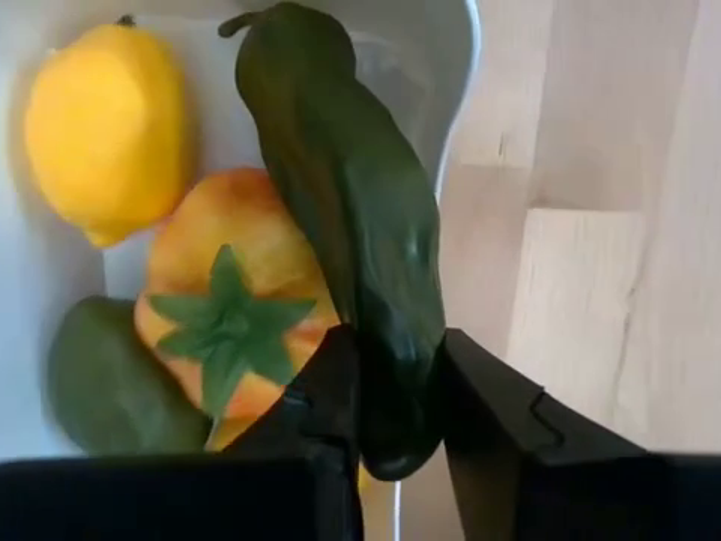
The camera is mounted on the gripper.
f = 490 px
whats closer to the camera the dark green cucumber at (346,197) or the yellow pepper at (235,322)
Tell me briefly.
Closer: the dark green cucumber
The spot at (398,90) or the lemon at (105,126): which one is nearer the camera? Tell me briefly.
The lemon at (105,126).
What's the range from the camera to the spot at (463,322)? Tell me briefly.
Close to 20 centimeters.
Looking at this photo, what's the depth of the spot at (591,50)? Tell me briefly.
17 centimeters from the camera.
